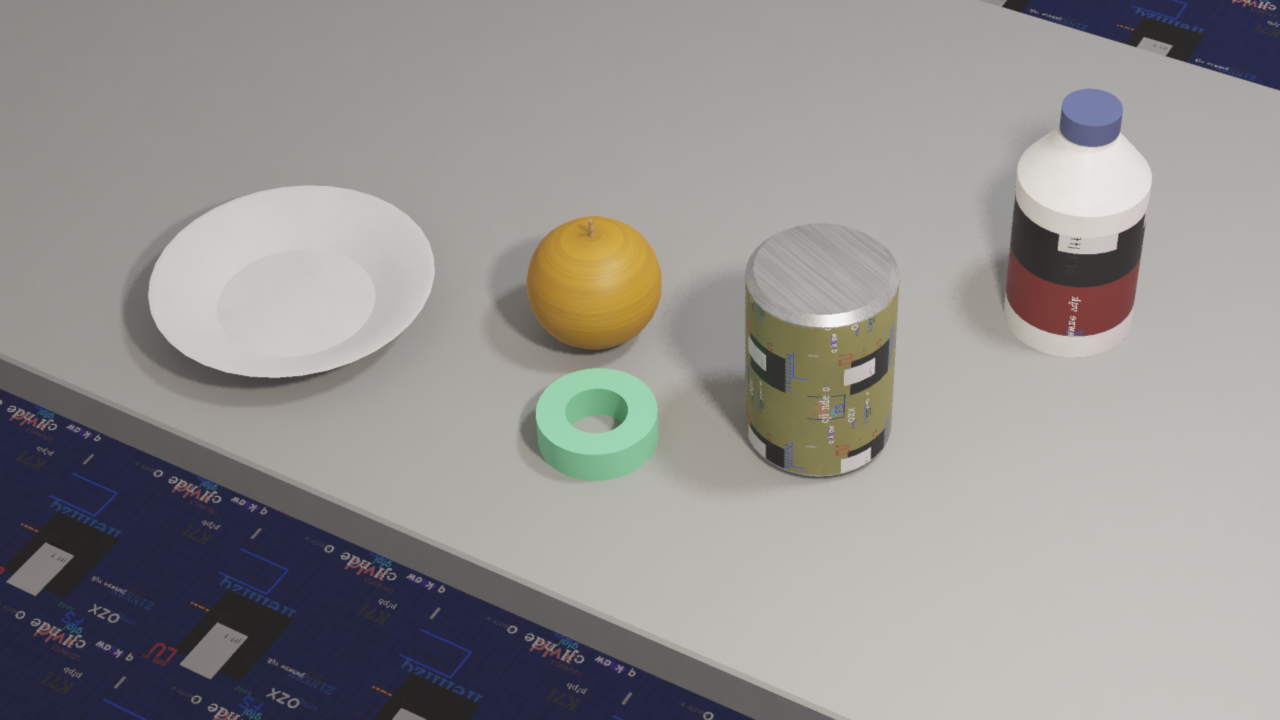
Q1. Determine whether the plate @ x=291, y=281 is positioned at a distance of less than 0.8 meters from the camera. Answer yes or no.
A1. no

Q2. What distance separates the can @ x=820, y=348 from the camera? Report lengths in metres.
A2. 1.18 meters

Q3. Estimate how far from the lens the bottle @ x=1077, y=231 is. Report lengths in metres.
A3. 1.24 meters

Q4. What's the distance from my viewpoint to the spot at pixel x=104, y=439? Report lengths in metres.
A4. 2.39 meters

